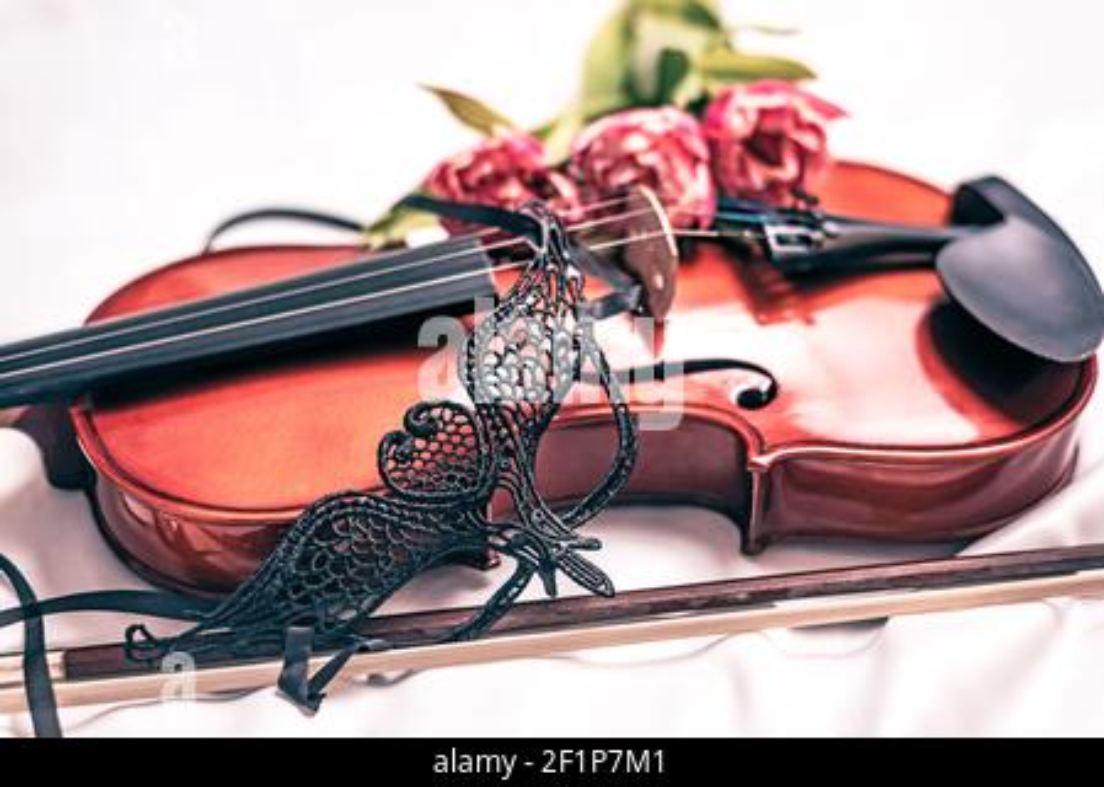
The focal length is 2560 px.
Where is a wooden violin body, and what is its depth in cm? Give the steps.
Location: (770, 468)
Endpoints: (77, 438), (1088, 387)
Size in the image = √((1088 - 77)² + (438 - 387)²) = 1012 px
True size ≈ 35.6 cm
Depth = focal length × true size / size in the image = 2560 × 35.6 / 1012 = 90.1 cm
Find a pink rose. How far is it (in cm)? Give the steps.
Location: (502, 178)
Endpoints: (429, 175), (569, 178)
Size in the image = √((569 - 429)² + (178 - 175)²) = 140 px
True size ≈ 5.4 cm
Depth = focal length × true size / size in the image = 2560 × 5.4 / 140 = 98.7 cm
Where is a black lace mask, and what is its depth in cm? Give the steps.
Location: (438, 490)
Endpoints: (138, 657), (591, 343)
Size in the image = √((591 - 138)² + (657 - 343)²) = 551 px
True size ≈ 18.2 cm
Depth = focal length × true size / size in the image = 2560 × 18.2 / 551 = 84.6 cm
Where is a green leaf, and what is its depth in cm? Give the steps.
Location: (751, 67)
Endpoints: (699, 62), (815, 75)
Size in the image = √((815 - 699)² + (75 - 62)²) = 117 px
True size ≈ 4.6 cm
Depth = focal length × true size / size in the image = 2560 × 4.6 / 117 = 100.6 cm
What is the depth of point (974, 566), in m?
0.872
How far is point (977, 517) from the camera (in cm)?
90.7
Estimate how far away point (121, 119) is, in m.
1.159
